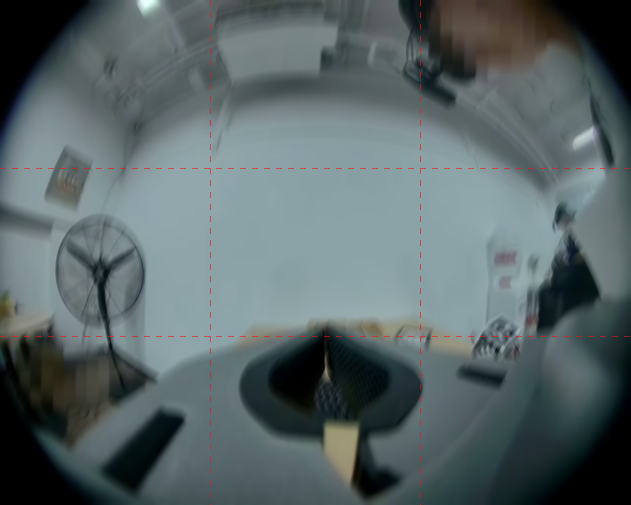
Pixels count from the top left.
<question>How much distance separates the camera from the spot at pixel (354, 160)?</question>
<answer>92.6 cm.</answer>
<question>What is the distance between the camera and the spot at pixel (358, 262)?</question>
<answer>84.1 cm.</answer>
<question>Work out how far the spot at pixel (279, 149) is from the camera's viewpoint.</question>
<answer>92.1 cm.</answer>
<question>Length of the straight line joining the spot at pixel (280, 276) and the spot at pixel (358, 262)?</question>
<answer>45.2 cm.</answer>
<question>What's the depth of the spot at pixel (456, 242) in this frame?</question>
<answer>88.2 cm.</answer>
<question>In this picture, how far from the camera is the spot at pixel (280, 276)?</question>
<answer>81.9 cm.</answer>
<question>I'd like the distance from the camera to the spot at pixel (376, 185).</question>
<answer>90.6 cm.</answer>
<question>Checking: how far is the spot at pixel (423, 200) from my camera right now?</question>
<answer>90.9 cm.</answer>
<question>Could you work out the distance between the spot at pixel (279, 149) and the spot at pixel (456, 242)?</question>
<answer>147.3 cm.</answer>
